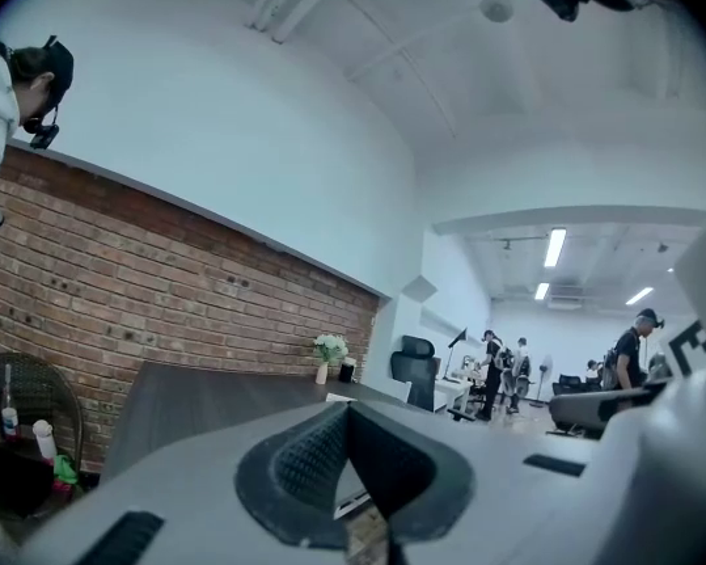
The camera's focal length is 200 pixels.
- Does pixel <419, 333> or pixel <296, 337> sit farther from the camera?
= pixel <419, 333>
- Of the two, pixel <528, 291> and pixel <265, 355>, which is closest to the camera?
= pixel <265, 355>
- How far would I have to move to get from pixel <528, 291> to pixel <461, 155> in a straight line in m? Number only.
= 4.71
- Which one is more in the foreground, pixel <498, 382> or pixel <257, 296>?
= pixel <257, 296>
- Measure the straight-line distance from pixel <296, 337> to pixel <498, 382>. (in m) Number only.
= 3.65
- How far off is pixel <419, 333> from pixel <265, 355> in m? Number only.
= 1.71
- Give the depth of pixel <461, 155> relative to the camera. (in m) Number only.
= 1.64
